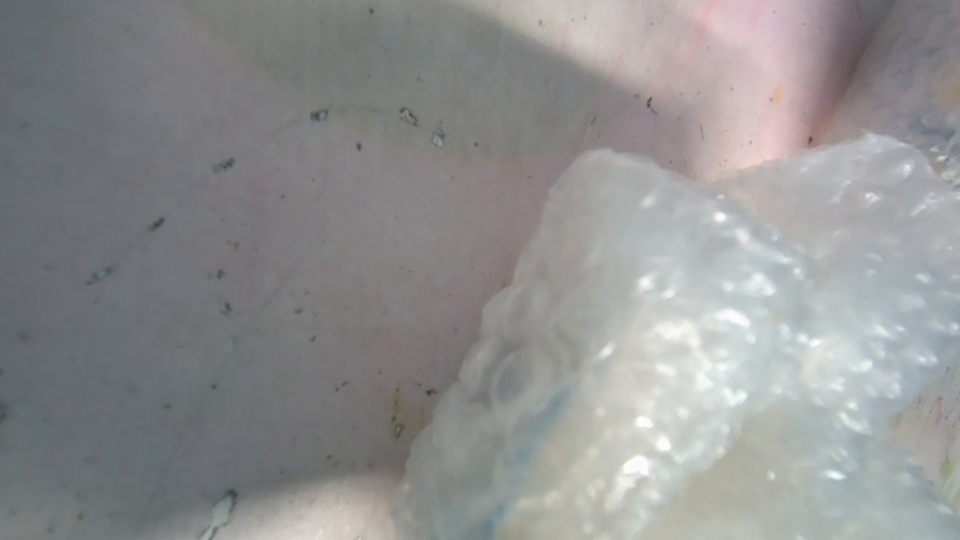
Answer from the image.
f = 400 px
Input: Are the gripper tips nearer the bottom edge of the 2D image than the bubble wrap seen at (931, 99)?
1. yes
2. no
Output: 1.
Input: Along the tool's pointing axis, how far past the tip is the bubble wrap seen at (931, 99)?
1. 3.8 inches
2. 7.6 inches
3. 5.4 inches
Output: 1.
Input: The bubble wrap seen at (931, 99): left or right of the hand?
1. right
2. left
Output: 1.
